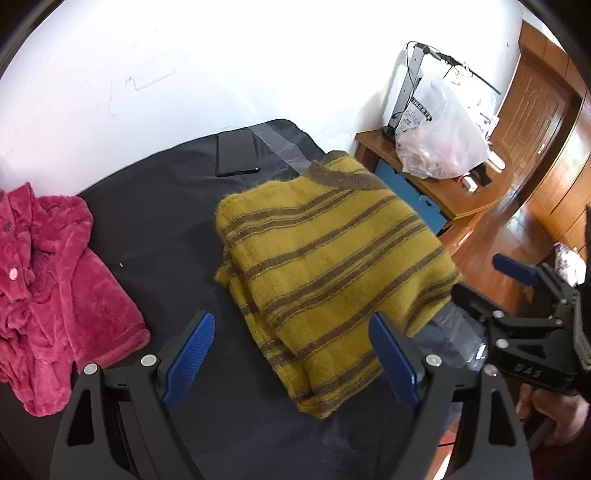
How far off is the dark phone at [236, 153] from whoever took this picture?
(A) 56.7 cm
(B) 28.5 cm
(C) 40.2 cm
(D) 79.9 cm
(C)
Depth to the black desk at [155, 222], please.
(A) 14.6 cm
(B) 30.7 cm
(B)
Distance of pixel [361, 144] from the lens?
(A) 77.0 cm
(B) 37.1 cm
(C) 53.5 cm
(A)
